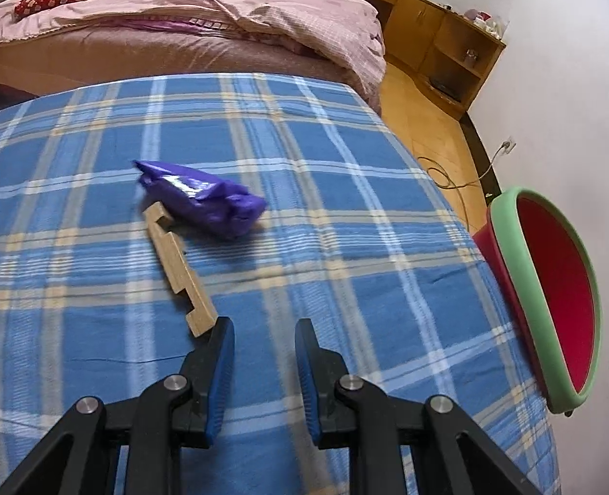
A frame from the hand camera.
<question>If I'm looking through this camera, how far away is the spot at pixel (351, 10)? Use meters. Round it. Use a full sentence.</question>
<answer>From where the picture was taken, the spot at pixel (351, 10) is about 1.04 m away.</answer>
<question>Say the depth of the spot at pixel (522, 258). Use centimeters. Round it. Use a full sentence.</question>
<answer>The spot at pixel (522, 258) sits 18 cm from the camera.</answer>
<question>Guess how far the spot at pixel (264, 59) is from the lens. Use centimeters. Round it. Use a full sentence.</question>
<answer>The spot at pixel (264, 59) lies at roughly 62 cm from the camera.</answer>
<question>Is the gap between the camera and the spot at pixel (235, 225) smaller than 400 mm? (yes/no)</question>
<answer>yes</answer>
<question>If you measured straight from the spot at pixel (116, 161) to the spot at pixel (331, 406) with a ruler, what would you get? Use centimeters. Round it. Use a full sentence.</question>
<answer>The spot at pixel (331, 406) lies at a distance from the spot at pixel (116, 161) of about 20 cm.</answer>
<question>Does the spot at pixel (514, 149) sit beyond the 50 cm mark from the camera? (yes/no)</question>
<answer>yes</answer>
